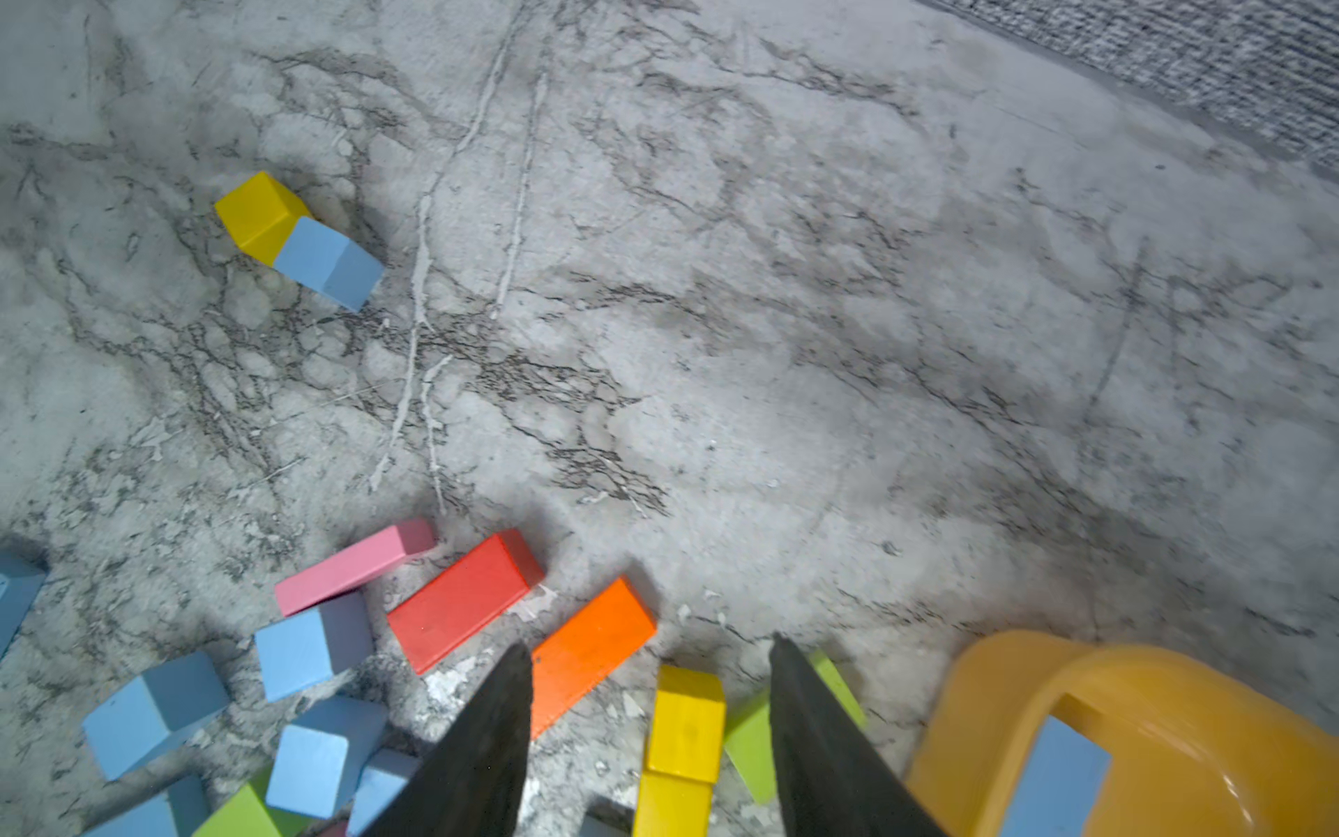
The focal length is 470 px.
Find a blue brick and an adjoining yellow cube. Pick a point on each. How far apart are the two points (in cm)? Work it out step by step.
Blue brick: at (328, 742), depth ≈ 19.9 cm
Adjoining yellow cube: at (690, 695), depth ≈ 20.0 cm
Offset in the image plane ≈ 15.5 cm
Depth offset = 20.0 - 19.9 = 0.1 cm
Total distance = √(offset in the image plane² + depth offset²) = √(15.5² + 0.1²) = 15.5 cm
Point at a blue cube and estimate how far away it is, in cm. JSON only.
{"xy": [318, 643], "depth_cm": 20.6}
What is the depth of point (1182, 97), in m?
0.25
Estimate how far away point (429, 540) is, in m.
0.24
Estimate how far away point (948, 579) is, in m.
0.23
